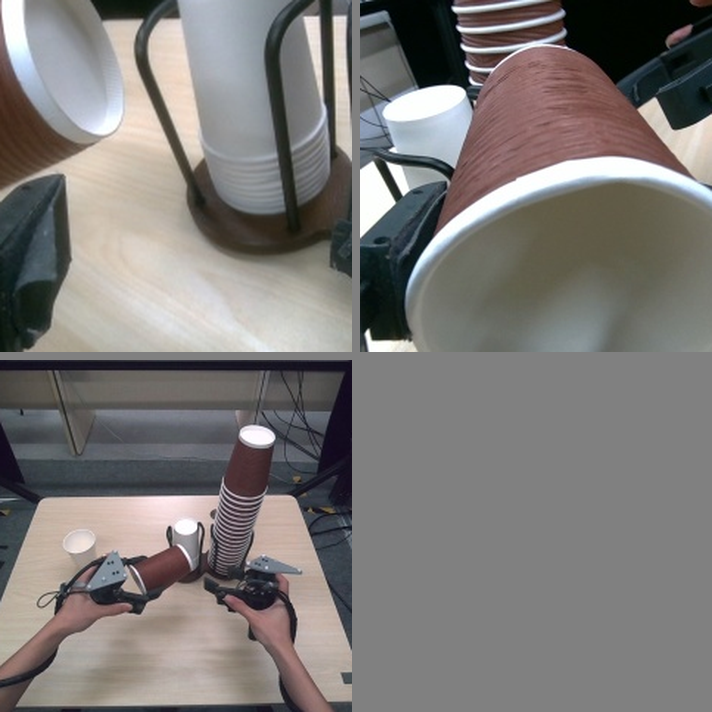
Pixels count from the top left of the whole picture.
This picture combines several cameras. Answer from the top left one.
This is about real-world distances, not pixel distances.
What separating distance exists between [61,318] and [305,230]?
0.507 feet

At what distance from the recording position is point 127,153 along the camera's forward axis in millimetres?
353

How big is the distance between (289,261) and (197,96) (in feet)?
0.347

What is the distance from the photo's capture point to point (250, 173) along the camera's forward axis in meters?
0.220

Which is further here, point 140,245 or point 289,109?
point 140,245

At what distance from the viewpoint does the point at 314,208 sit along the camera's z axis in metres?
0.233

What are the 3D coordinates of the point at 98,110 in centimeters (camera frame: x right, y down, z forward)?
(-2.8, -2.4, 14.4)

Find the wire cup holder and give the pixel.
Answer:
(274, 80)

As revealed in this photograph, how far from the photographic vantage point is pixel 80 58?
0.483 feet

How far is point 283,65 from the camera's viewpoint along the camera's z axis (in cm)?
18.5

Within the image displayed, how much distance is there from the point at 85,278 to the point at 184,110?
185 mm

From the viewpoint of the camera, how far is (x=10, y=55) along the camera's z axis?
10.8 centimetres

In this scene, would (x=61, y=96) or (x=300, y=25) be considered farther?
(x=300, y=25)

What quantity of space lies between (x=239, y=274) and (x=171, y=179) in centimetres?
10.4

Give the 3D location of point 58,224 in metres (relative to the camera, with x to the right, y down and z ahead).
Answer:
(-0.023, 0.010, 0.078)

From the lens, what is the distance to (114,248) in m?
0.273

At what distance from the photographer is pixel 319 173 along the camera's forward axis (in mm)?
231

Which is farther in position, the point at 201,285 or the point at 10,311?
the point at 201,285
